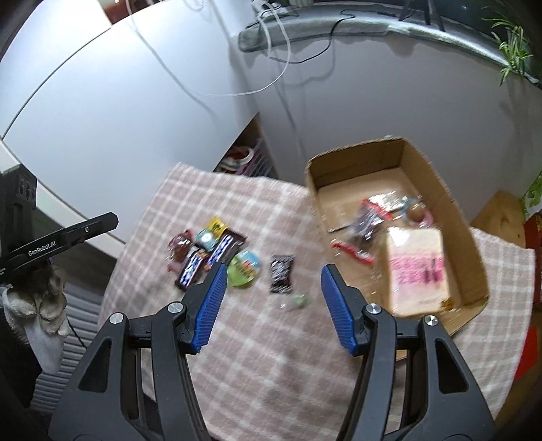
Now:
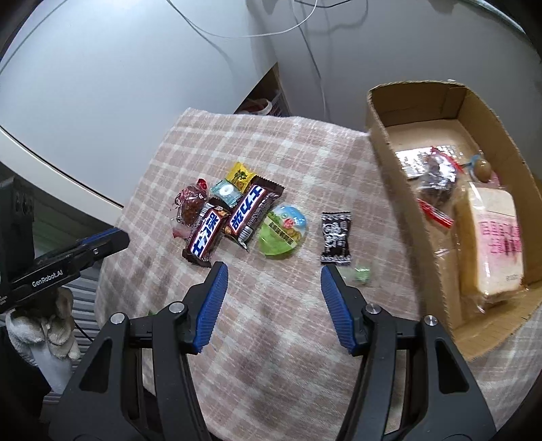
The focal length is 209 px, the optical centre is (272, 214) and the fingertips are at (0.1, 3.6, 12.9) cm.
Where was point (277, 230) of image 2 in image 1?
[239, 268]
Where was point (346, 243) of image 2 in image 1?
[288, 277]
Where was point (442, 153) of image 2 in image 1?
[372, 203]
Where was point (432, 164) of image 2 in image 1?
[361, 214]
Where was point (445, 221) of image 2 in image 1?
[366, 259]
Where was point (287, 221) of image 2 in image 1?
[246, 262]
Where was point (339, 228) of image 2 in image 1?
[283, 266]
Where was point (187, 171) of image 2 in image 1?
[177, 220]
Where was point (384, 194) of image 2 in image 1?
[320, 241]
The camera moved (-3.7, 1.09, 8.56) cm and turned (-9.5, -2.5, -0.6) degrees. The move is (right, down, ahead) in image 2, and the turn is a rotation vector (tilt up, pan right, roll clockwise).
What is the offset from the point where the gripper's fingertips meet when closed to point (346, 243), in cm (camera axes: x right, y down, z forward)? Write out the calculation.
Same point in image 1: (288, 277)
Lens distortion: too large to triangulate
Depth by eye ≈ 18.1 cm
Right of the camera ≈ 6.8 cm
Down from the camera ≈ 2.6 cm
From the fingertips = (right, down, depth) - fingertips = (6.8, 2.6, 18.1) - (0.1, 3.6, 12.9) = (6.7, -1.0, 5.2) cm
Would the fingertips close on that exact spot? no
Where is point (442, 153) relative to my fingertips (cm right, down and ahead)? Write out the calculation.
Same point in image 1: (372, 203)
Lens distortion: too large to triangulate
Depth by eye ≈ 16.2 cm
Right of the camera ≈ 18.3 cm
Down from the camera ≈ -6.6 cm
From the fingertips = (right, down, depth) - fingertips = (18.3, -6.6, 16.2) - (0.1, 3.6, 12.9) = (18.2, -10.2, 3.3) cm
Would the fingertips close on that exact spot? no
